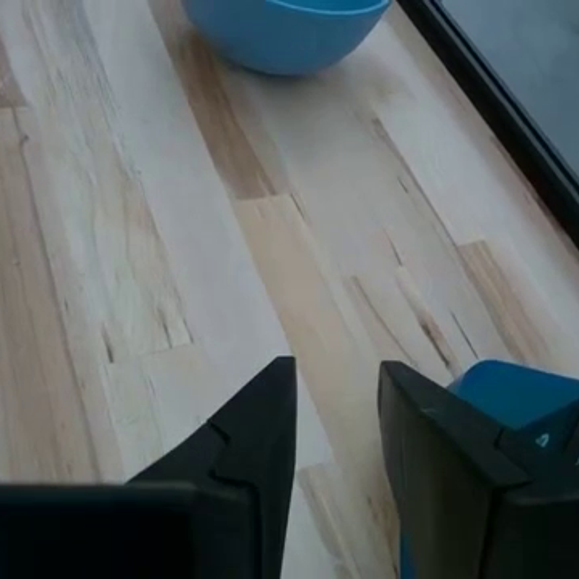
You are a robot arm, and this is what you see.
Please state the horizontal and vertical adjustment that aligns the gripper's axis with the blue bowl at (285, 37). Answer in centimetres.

left: 1.5 centimetres / up: 8.9 centimetres

